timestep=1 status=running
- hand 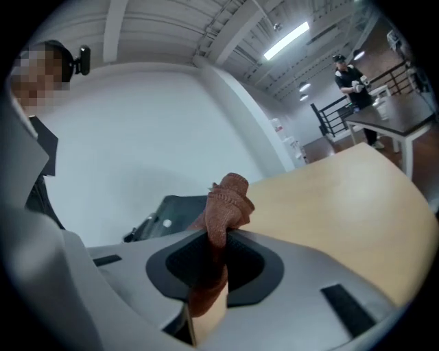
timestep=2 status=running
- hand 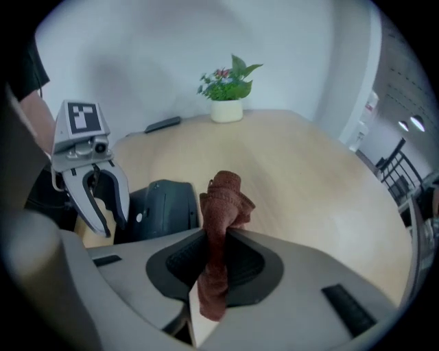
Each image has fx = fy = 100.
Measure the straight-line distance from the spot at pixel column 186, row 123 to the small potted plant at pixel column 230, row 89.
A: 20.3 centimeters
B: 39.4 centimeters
A
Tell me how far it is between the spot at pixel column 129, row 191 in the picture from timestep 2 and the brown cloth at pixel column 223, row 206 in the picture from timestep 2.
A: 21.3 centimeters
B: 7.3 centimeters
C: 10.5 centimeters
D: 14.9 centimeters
A
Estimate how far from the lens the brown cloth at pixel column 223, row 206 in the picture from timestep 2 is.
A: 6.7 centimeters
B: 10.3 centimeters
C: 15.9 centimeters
B
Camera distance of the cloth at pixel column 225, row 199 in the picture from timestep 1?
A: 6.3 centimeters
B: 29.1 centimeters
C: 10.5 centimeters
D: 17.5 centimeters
C
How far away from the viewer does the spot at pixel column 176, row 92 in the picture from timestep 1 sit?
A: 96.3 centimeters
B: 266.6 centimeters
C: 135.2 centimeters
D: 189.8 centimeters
A
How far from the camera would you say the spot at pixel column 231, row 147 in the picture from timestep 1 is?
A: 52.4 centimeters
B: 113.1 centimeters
B
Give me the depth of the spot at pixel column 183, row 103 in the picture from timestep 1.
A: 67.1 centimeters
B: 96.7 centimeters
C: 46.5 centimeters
B
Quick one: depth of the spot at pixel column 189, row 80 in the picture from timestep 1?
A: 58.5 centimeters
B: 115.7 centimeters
B
